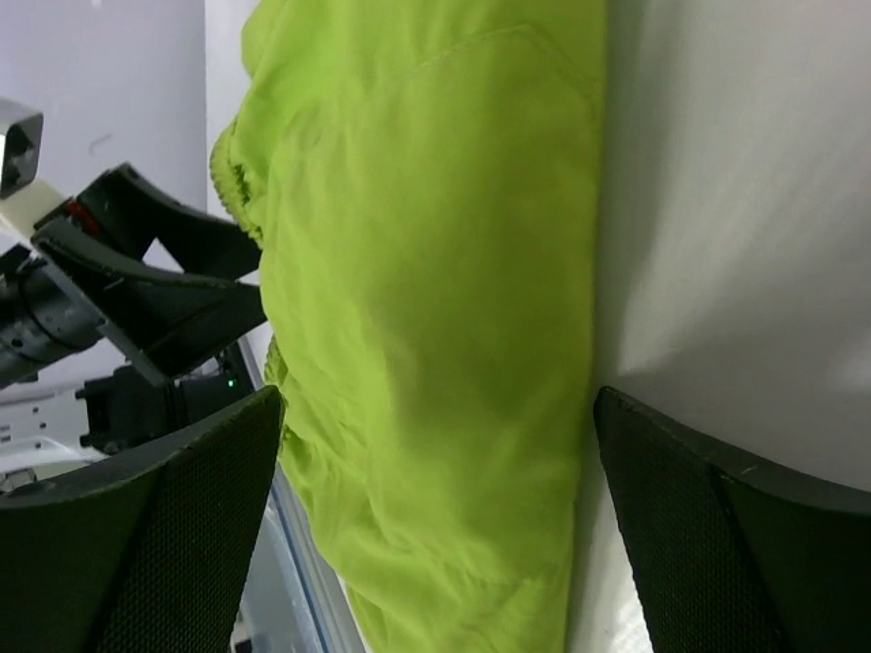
Q1. How far in the gripper's pointing direction does the green cloth at (x=436, y=313) lie beyond the fingertips?
A1. 1.1cm

Q2. Does the extended centerline of the gripper come within 3.1cm of the green cloth at (x=436, y=313)?
A2. yep

